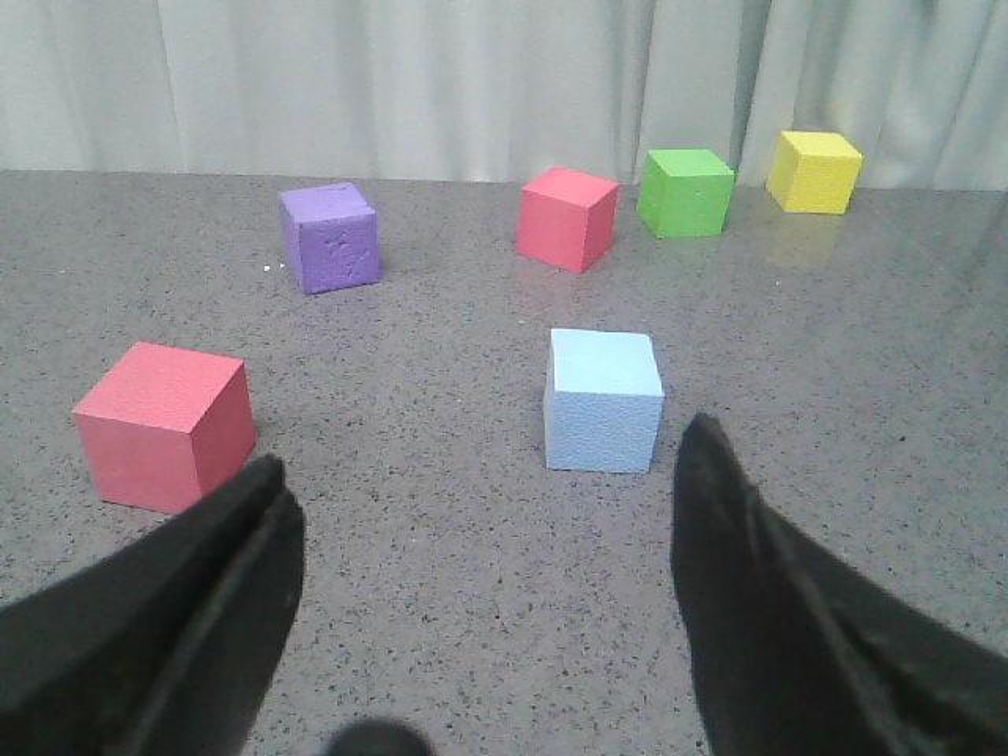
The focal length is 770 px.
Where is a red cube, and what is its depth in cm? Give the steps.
Location: (166, 426)
Edges: (75, 413), (252, 444)
Span in pixels = √((252 - 75)² + (444 - 413)²) = 180 px
True span ≈ 9.2 cm
Depth = focal length · true span / span in pixels = 770 · 9.2 / 180 = 39.4 cm
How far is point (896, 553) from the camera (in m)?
0.410
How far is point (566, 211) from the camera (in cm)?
61.2
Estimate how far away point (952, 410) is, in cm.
51.4
